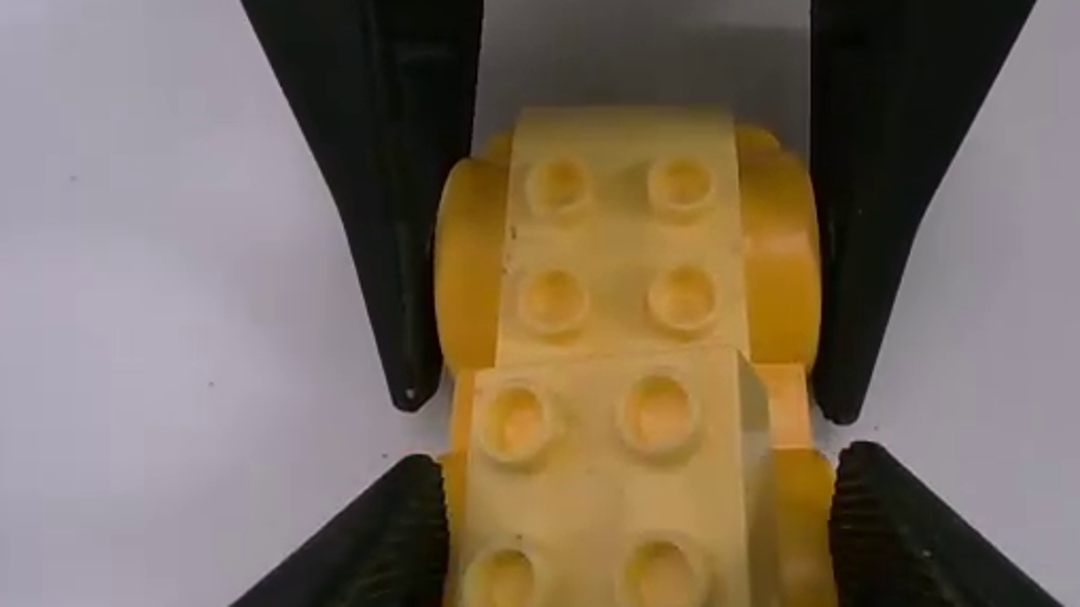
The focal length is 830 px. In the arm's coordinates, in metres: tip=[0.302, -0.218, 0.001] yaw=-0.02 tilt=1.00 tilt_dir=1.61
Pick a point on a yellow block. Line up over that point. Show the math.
Yellow block: at (616, 538)
Going straight down, the gripper lands at: (642, 497)
Gap right in the image ≈ -0.002 m
Gap up in the image ≈ -0.005 m
Image right, in the arm's axes = (cos(yaw), sin(yaw)) = (cos(-0.02), sin(-0.02)) = (1.000, -0.020)
Image up, in the arm's axes = (-sin(yaw), cos(yaw)) = (0.020, 1.000)
Move = gap right × image right + gap up × image up = -0.002 × (1.000, -0.020) + (-0.005) × (0.020, 1.000) = (-0.002, -0.005) m
New position = tip + move = (0.302, -0.218) + (-0.002, -0.005) = (0.300, -0.223) m
Distance to move = √((-0.002)² + (-0.005)²) = 0.005 m
Lined up already (within 0.02 m)? 0.005 < 0.02, so yes
